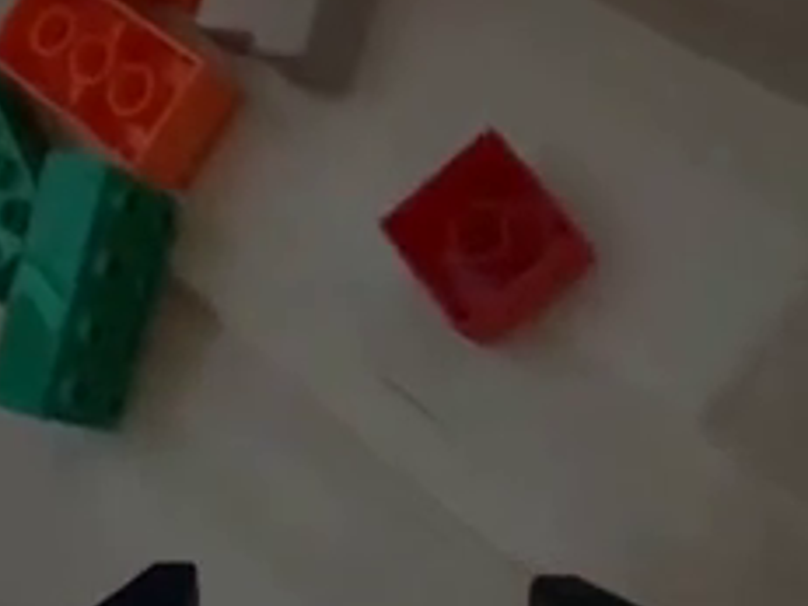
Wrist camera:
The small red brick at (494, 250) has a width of 1.2 inches.
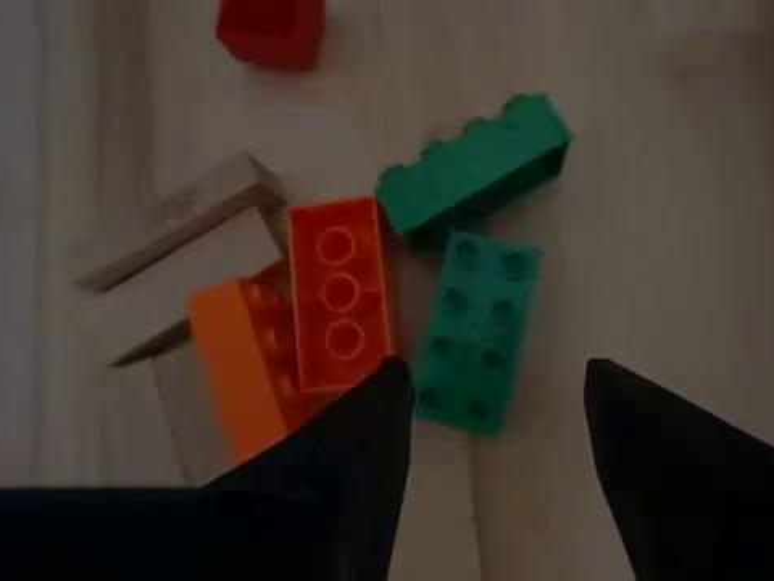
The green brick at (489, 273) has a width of 1.2 inches.
